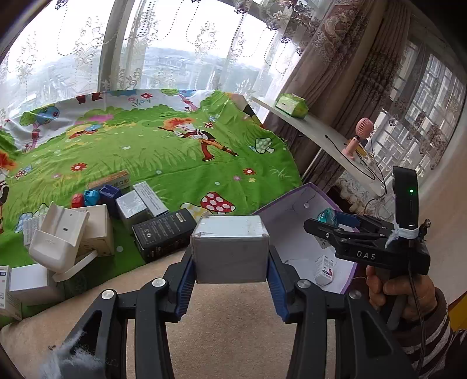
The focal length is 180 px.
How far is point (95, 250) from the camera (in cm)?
16.9
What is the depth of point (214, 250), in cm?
10.0
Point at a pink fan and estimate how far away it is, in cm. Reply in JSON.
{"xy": [360, 135], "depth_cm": 53.7}
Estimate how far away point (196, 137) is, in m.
0.48
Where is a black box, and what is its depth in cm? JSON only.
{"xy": [165, 233], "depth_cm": 21.3}
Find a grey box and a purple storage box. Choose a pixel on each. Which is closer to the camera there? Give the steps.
Grey box: at (232, 251), depth ~ 10.0 cm
Purple storage box: at (295, 218), depth ~ 53.7 cm
Depths: 10.0 < 53.7
Closer: grey box
